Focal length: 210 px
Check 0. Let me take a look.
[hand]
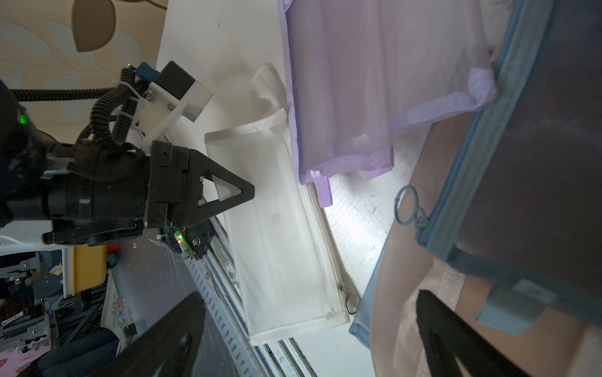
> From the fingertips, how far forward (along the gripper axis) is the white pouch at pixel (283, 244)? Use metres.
approx. 0.117 meters
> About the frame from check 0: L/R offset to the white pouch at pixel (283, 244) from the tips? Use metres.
0.026 meters to the left
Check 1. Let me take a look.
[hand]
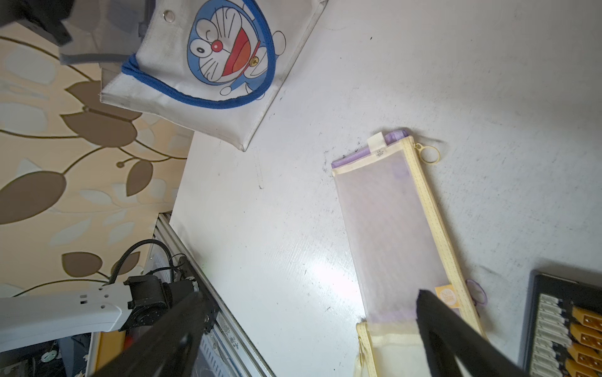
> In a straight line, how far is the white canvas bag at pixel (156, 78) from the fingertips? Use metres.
approx. 0.325 meters
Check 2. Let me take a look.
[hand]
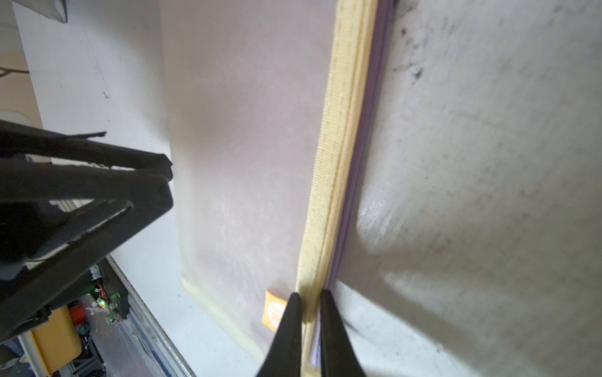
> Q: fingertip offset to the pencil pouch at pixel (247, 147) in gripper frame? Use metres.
0.031 meters to the left / 0.056 meters up / 0.043 meters forward
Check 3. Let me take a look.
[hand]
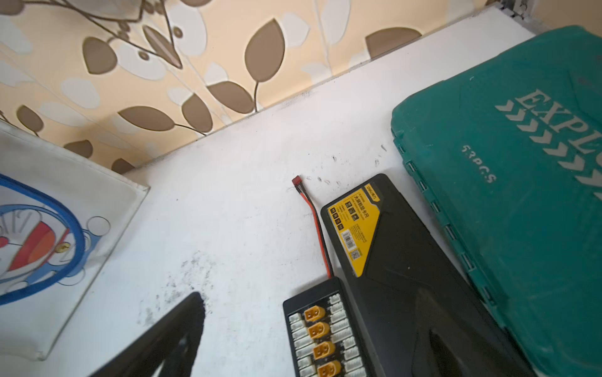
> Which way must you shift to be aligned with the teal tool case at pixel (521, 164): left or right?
right
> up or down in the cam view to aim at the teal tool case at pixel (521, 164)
up
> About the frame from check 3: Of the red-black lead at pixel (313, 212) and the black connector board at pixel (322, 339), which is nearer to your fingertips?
the black connector board
